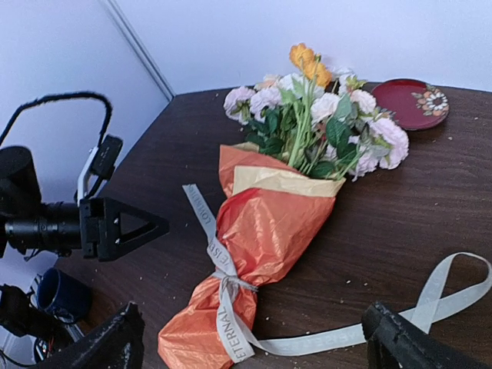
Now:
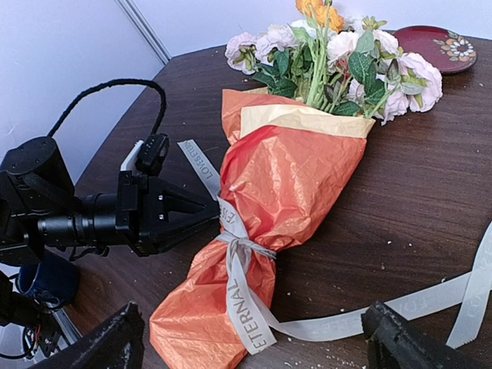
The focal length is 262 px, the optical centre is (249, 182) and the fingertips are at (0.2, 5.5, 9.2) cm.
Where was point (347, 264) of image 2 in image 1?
[314, 298]
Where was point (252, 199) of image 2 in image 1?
[240, 246]
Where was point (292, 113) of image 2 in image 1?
[274, 176]
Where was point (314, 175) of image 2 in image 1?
[287, 230]
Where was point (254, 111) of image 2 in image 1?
[244, 170]
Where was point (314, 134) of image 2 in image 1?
[290, 195]
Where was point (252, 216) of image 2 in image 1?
[240, 259]
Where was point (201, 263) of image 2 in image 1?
[200, 293]
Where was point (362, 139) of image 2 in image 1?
[331, 198]
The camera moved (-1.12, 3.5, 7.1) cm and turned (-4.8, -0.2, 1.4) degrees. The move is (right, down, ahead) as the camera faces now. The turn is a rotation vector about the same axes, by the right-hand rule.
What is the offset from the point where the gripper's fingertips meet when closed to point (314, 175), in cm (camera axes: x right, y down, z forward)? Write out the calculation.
Same point in image 1: (287, 230)
Lens distortion: small
With the camera's turn undone = (287, 230) rotated by (4.8, 0.2, -1.4) degrees = (288, 207)
Parallax in y = 207 − 175 = 32 px
Pixels from centre = 207 − 182 = 25 px
Depth = (focal length × move down − pixels from centre × move ahead) ÷ parallax = (262 × 3.5 − 25 × 7.1) ÷ 32 = (917 − 177.5) ÷ 32 = 739.5 ÷ 32 = 23.1 cm
Right of the camera = (x − centre x) × depth ÷ focal length = (314 − 249) × 23.1 ÷ 262 = 5.7 cm
Down from the camera = (y − centre y) × depth ÷ focal length = (175 − 182) × 23.1 ÷ 262 = -0.6 cm
Offset = (right, down, depth) − fingertips = (5.7, -0.6, 23.1) − (0.2, 5.5, 9.2) = (5.5, -6.1, 13.9) cm
If I closed now, would that point be between the fingertips? no
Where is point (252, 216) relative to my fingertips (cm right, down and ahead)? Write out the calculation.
Same point in image 1: (240, 259)
Lens distortion: too large to triangulate
Depth by eye ≈ 24.0 cm
Right of the camera = (x − centre x) × depth ÷ focal length = (252 − 249) × 24.0 ÷ 262 = 0.3 cm
Down from the camera = (y − centre y) × depth ÷ focal length = (216 − 182) × 24.0 ÷ 262 = 3.1 cm
Offset = (right, down, depth) − fingertips = (0.3, 3.1, 24.0) − (0.2, 5.5, 9.2) = (0.1, -2.4, 14.8) cm
If I closed now, would that point be between the fingertips? no
